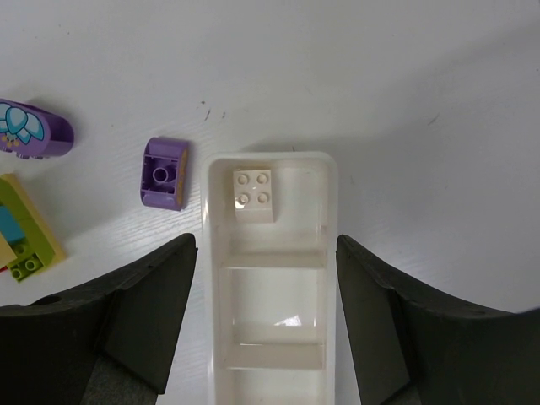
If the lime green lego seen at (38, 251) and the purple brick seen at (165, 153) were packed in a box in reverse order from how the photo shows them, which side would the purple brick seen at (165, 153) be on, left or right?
left
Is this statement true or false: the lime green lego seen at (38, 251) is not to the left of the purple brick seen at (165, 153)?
false
